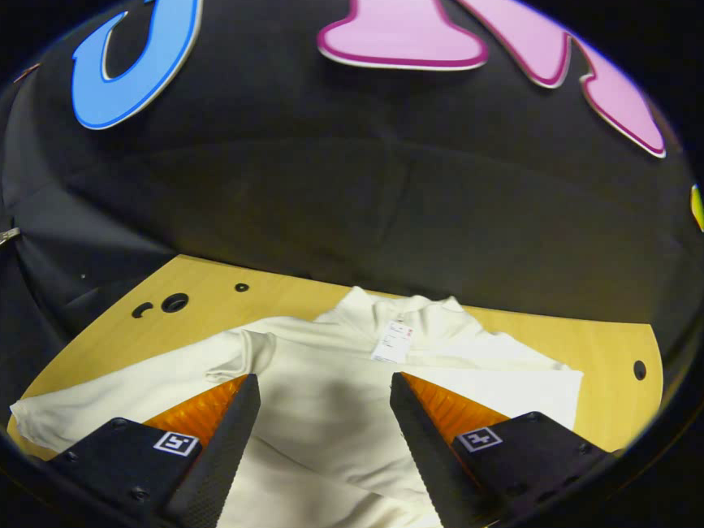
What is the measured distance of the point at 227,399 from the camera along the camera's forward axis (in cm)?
10.4

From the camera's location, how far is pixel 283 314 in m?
0.375

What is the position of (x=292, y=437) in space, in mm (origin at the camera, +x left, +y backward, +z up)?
(51, -196, -192)

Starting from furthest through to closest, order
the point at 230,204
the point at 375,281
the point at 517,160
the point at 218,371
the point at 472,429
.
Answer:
the point at 375,281 > the point at 230,204 > the point at 218,371 > the point at 517,160 > the point at 472,429

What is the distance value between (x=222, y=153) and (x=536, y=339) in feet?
1.651

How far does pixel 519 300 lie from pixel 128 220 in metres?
0.737

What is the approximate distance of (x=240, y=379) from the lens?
128 mm

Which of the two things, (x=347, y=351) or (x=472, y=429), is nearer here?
(x=472, y=429)

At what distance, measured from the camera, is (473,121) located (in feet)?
0.523

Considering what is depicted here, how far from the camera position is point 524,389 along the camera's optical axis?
9.19 inches

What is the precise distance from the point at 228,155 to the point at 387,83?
0.175 metres

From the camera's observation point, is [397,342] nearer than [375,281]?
Yes

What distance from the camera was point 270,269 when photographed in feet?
1.434

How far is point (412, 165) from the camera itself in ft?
0.684

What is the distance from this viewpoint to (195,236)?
15.66 inches

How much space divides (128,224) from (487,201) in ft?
2.094

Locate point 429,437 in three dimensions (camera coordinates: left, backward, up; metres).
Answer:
(-0.034, -0.078, -0.076)

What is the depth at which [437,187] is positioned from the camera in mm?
221

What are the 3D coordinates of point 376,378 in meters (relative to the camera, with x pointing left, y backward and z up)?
(-0.031, -0.269, -0.145)

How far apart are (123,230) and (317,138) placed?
541 mm

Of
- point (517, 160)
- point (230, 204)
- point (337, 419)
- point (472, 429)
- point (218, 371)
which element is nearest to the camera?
point (472, 429)

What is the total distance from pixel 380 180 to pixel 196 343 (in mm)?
333
